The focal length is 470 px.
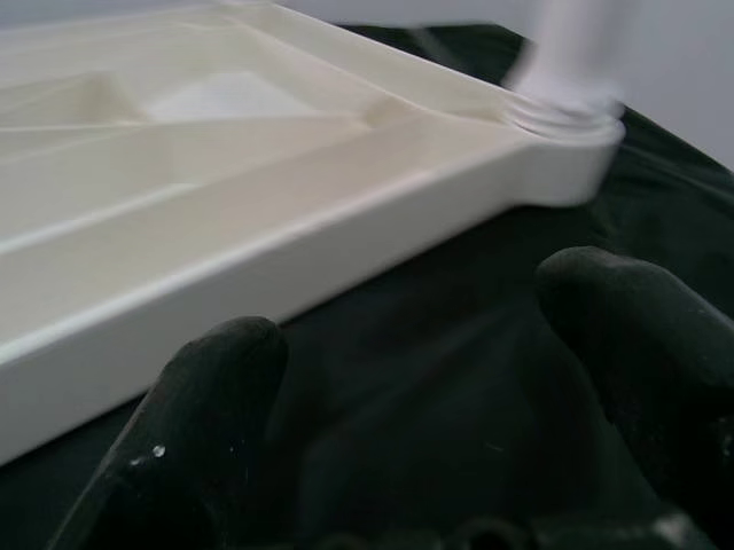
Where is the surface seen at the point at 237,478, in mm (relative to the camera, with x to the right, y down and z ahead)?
(-21, 33, 72)

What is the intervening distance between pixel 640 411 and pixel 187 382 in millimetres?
68

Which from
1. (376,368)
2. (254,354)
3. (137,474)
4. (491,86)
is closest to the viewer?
(137,474)

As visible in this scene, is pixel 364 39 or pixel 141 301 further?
pixel 364 39

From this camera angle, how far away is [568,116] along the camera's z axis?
18.5cm

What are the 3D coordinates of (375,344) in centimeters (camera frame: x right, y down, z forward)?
(0.2, 2.4, 14.9)

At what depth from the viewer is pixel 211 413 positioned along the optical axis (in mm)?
67

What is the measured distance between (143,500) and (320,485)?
64mm

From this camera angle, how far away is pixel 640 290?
0.072 metres

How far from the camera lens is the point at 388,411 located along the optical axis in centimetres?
13.0

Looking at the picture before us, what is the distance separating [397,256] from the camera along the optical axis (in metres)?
0.170

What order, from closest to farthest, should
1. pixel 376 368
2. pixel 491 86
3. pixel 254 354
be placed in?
pixel 254 354, pixel 376 368, pixel 491 86

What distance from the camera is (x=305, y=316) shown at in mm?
154

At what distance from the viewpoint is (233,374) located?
0.076 metres

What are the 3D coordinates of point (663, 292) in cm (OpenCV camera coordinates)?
(4.4, 0.4, 7.0)

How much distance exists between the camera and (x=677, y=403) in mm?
62

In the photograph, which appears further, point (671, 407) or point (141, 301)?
point (141, 301)

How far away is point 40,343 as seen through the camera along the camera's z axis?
0.103 metres

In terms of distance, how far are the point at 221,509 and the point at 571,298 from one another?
0.232ft

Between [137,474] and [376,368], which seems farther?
[376,368]

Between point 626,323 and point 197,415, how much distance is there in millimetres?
65

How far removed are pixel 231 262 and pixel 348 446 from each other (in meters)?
0.057
